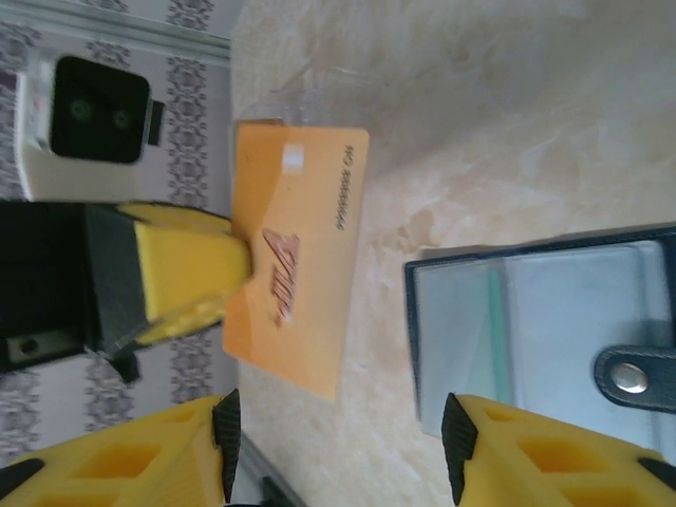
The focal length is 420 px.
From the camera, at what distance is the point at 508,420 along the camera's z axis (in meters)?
0.08

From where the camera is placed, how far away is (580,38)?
178mm

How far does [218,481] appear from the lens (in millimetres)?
84

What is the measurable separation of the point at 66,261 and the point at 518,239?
206 millimetres

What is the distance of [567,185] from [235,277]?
0.488 ft

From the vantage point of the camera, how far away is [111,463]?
70mm

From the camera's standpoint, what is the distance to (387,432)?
1.030 feet

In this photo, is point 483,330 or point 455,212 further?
point 455,212

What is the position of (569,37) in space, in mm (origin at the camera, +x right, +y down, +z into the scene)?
(102, -97, 181)

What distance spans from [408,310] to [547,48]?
0.16 meters

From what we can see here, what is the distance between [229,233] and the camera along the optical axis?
0.15 metres

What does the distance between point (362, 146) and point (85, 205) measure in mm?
126

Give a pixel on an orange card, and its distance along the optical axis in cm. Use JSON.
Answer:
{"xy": [300, 264], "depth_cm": 13.7}

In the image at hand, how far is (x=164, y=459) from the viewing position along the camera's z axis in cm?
6.3

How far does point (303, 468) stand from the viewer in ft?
1.52

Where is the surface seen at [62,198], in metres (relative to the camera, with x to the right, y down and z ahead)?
(-0.125, -0.027, 0.186)

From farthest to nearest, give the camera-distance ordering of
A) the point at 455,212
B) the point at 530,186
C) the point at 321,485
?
1. the point at 321,485
2. the point at 455,212
3. the point at 530,186

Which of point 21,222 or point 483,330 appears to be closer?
point 21,222
